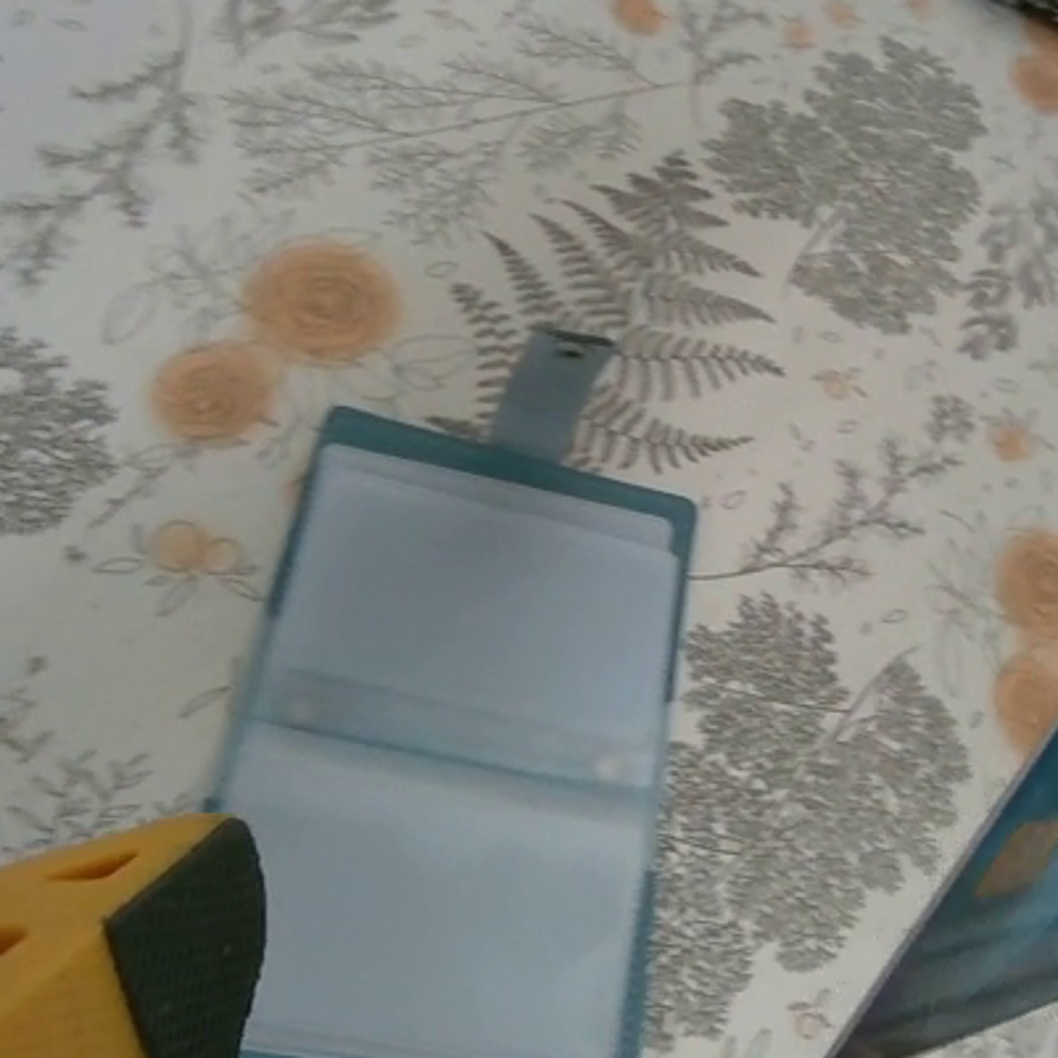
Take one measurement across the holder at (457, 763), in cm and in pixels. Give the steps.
True size ≈ 10.1 cm
Edge pixels: (240, 703), (662, 746)
Size in pixels = √((662 − 240)² + (746 − 703)²) = 424 px
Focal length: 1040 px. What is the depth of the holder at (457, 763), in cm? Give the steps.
Depth = focal length × true size / size in pixels = 1040 × 10.1 / 424 = 24.8 cm
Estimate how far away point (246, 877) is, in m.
0.093
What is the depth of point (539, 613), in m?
0.264
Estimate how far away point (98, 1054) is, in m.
0.070
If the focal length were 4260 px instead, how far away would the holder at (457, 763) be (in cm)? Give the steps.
Depth = focal length × true size / size in pixels = 4260 × 10.1 / 424 = 101.5 cm
